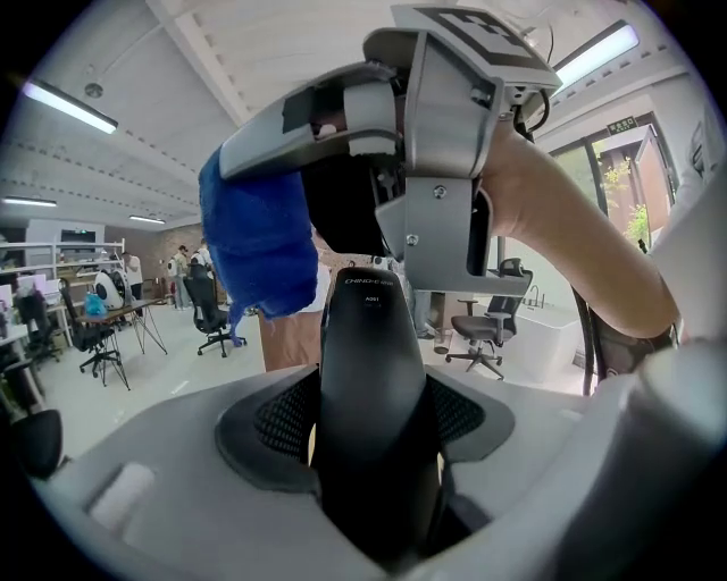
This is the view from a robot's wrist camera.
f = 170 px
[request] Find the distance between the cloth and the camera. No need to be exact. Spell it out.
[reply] Eight centimetres.
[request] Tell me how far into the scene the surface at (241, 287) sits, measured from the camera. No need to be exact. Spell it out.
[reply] Nine centimetres.
